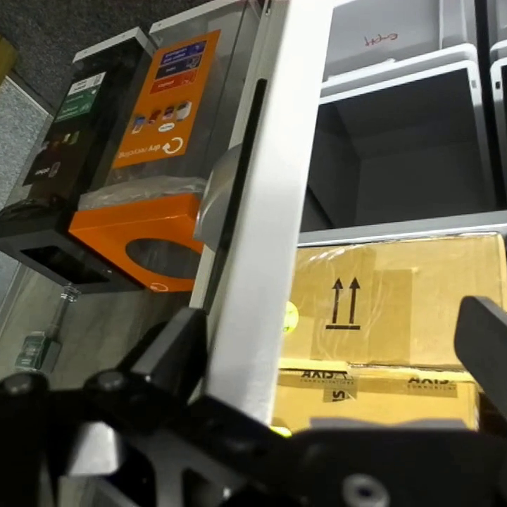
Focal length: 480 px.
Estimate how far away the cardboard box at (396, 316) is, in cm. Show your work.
Physical span ≈ 18.7 cm
Opposite edges: (396, 241), (396, 365)
Apparent span = 365 - 241 = 124 px
Depth = focal length × physical span / apparent span = 480 × 18.7 / 124 = 72.4 cm
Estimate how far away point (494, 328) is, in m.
0.141
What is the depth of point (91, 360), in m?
1.260
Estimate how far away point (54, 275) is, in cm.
131.0
